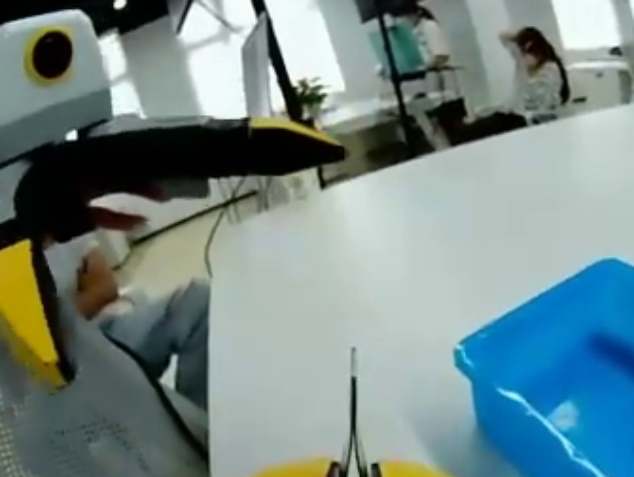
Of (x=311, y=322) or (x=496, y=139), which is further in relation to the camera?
(x=496, y=139)

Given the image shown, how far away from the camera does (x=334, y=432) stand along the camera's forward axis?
0.212m

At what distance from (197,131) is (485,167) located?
0.521 m

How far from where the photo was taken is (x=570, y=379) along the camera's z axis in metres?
0.179

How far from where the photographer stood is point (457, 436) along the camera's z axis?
0.593 ft

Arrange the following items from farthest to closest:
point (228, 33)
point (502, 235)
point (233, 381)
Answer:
point (228, 33) → point (502, 235) → point (233, 381)

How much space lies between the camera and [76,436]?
16.1cm

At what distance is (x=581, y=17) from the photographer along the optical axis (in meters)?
3.706

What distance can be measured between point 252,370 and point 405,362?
0.119 m

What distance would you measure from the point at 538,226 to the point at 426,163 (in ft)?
1.179

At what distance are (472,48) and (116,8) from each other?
3.921m

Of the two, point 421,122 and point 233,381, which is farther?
point 421,122

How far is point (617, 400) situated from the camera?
0.499ft

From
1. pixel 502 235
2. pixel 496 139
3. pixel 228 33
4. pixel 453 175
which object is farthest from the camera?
pixel 228 33

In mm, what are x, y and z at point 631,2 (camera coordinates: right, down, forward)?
(4398, -3583, 3661)

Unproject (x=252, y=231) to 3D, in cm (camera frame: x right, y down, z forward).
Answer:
(-10.2, -1.1, 62.5)

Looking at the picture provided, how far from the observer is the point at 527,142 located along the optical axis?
664 mm

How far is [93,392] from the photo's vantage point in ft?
0.636

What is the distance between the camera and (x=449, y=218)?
441mm

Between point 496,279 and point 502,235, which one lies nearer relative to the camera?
point 496,279

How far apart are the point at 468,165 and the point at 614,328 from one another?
0.470 metres

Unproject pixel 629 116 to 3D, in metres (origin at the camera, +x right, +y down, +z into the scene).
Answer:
(0.715, -0.304, 0.688)

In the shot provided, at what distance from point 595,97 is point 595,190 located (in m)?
2.996
